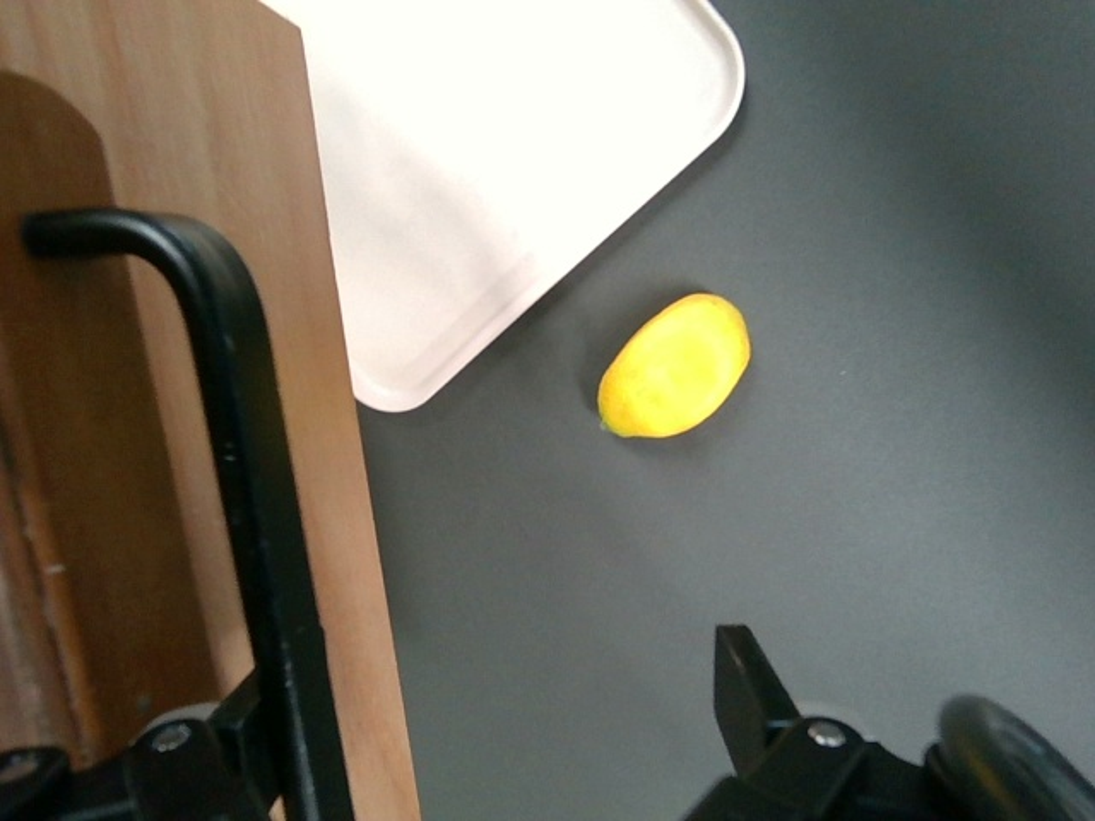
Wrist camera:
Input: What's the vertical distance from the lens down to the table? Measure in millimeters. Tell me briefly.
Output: The camera is at 355 mm.
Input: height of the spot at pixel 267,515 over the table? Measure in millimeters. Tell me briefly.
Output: It's 265 mm up.
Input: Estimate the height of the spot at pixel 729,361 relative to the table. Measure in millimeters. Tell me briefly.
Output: It's 37 mm up.
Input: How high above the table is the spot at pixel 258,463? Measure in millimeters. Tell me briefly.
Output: It's 265 mm up.
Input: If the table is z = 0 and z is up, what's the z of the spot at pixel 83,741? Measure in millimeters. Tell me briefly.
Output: It's 277 mm up.
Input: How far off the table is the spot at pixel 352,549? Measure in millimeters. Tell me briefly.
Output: Its height is 192 mm.
